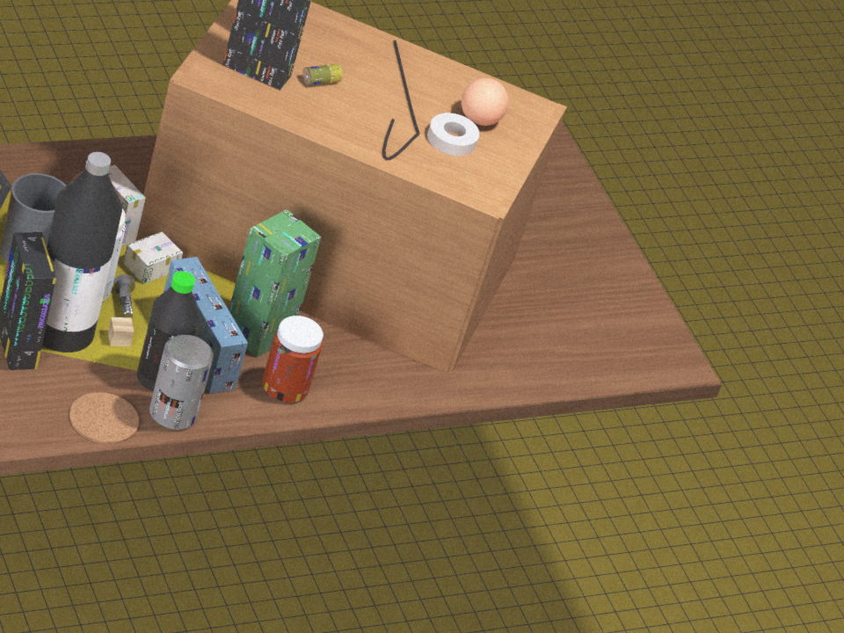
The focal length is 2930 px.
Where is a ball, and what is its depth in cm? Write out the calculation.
Position in the image: (484, 101)
Edges: (485, 78), (485, 125)
Size in pixels = 125 - 78 = 47 px
Actual size ~ 6.5 cm
Distance = focal length * actual size / size in pixels = 2930 * 6.5 / 47 = 405.2 cm
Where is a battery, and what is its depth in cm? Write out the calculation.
Position in the image: (322, 74)
Edges: (302, 76), (341, 72)
Size in pixels = sqrt((341 - 302)**2 + (76 - 72)**2) = 39 px
Actual size ~ 5.5 cm
Distance = focal length * actual size / size in pixels = 2930 * 5.5 / 39 = 413.2 cm
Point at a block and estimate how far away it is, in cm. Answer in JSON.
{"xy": [120, 331], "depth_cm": 403.9}
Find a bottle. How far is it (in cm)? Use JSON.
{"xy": [168, 324], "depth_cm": 392.7}
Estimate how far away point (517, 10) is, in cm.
638.2
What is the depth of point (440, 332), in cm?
413.8
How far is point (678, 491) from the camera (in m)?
5.369
